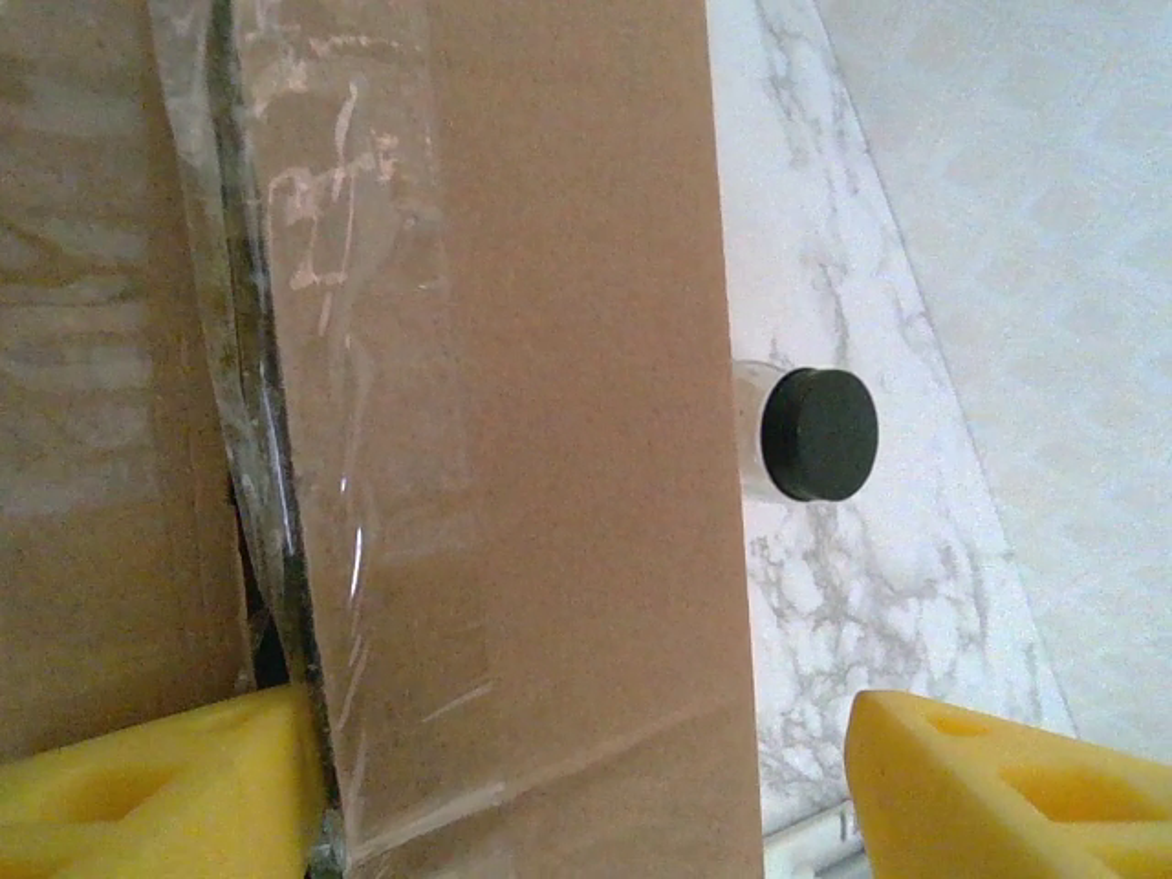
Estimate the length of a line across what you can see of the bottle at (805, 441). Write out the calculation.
True size ~ 4.1 cm
Edges: (805, 368), (805, 500)
Size in pixels = 500 - 368 = 132 px
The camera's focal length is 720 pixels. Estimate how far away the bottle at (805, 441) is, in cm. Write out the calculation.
Distance = focal length * true size / size in pixels = 720 * 4.1 / 132 = 22.4 cm
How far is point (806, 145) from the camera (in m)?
0.373
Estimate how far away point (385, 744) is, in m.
0.080
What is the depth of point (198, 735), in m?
0.074
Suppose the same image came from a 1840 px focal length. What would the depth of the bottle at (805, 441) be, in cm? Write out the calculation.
Distance = focal length * true size / size in pixels = 1840 * 4.1 / 132 = 57.2 cm
